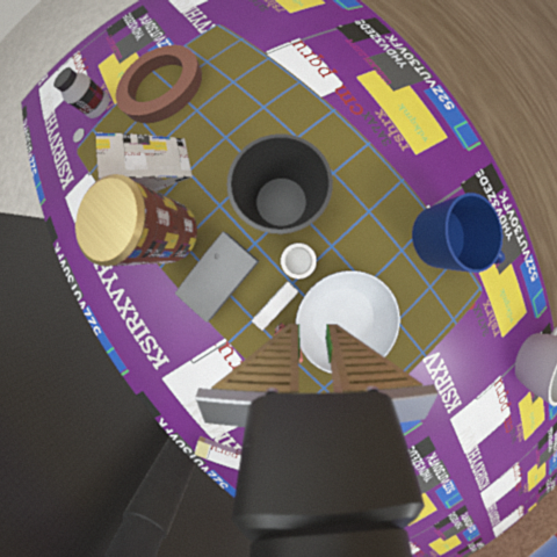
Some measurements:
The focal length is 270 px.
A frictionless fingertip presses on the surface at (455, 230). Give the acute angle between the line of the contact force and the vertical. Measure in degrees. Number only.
1
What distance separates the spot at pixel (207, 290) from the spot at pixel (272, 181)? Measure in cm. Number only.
13
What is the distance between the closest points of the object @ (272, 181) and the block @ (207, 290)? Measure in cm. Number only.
3
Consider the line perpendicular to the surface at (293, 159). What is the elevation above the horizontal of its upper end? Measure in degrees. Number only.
9
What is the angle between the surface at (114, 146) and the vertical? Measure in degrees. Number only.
37
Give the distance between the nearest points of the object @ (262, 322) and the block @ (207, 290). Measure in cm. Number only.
3
